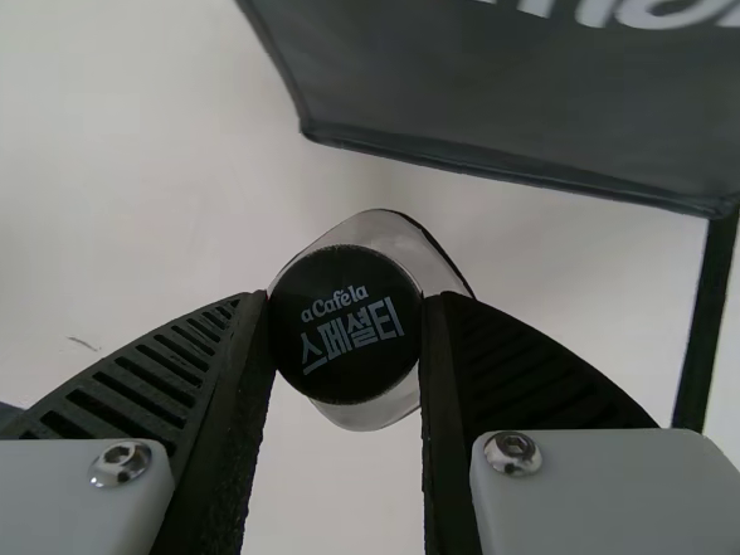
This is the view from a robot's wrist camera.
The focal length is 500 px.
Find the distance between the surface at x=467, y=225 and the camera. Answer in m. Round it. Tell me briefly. The surface at x=467, y=225 lies at roughly 0.34 metres from the camera.
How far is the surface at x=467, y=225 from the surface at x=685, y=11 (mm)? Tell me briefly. From the surface at x=467, y=225 to the surface at x=685, y=11 it is 199 millimetres.
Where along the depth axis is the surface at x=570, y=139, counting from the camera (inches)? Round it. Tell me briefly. The distance from the camera to the surface at x=570, y=139 is 10 inches.
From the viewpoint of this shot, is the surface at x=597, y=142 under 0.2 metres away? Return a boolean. false
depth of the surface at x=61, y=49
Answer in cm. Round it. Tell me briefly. The estimated depth of the surface at x=61, y=49 from the camera is 39 centimetres.
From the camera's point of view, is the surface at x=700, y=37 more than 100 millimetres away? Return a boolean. true
